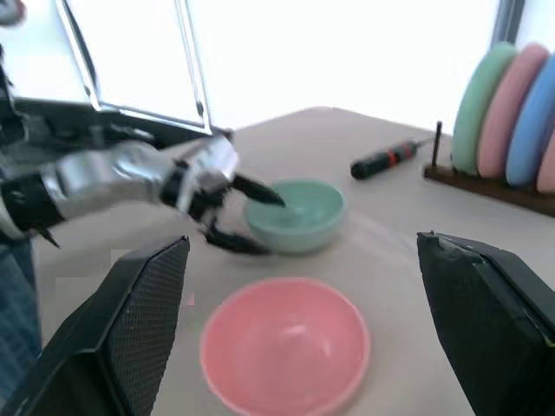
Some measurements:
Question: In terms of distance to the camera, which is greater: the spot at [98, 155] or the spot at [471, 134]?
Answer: The spot at [471, 134].

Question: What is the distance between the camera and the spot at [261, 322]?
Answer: ~32 centimeters.

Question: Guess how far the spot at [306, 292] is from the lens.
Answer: ~33 centimeters.

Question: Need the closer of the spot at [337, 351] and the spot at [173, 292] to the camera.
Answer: The spot at [173, 292].

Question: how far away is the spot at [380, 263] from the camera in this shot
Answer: ~41 centimeters.

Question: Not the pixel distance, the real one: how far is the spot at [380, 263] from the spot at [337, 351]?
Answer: ~14 centimeters.

